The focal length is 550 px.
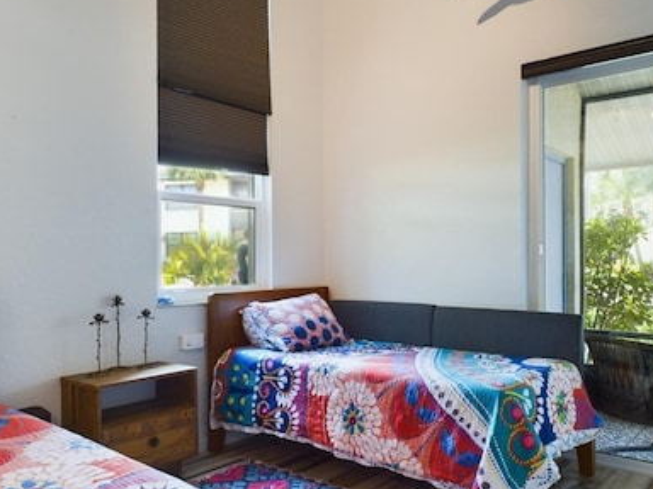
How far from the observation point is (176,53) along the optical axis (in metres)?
3.32

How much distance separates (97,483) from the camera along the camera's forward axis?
53.7 inches

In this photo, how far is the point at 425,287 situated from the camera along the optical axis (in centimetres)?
369

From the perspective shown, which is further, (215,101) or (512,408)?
(215,101)

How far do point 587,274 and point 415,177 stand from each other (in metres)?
1.27

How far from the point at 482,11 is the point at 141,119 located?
2.21 metres

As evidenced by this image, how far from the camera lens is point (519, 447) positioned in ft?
7.34

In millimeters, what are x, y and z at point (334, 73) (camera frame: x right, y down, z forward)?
(66, -1338, 4234)

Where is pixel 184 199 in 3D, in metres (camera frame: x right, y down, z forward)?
(-0.87, -0.28, 3.42)

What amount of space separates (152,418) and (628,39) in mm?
3200

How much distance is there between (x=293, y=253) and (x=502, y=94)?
5.91ft

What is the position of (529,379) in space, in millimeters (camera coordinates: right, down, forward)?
(957, 633, 2533)

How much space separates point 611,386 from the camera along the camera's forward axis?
121 inches

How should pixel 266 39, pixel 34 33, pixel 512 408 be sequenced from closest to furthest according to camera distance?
pixel 512 408 → pixel 34 33 → pixel 266 39

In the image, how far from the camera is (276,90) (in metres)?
3.92

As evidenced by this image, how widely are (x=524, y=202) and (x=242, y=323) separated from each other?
6.29 feet

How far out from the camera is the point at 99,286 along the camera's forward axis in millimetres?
2940

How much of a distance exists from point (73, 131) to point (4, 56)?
17.3 inches

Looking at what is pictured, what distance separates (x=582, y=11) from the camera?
120 inches

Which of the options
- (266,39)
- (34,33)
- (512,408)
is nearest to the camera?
(512,408)

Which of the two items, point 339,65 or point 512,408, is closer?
point 512,408

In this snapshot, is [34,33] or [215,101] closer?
[34,33]

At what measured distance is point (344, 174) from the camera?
13.7 feet
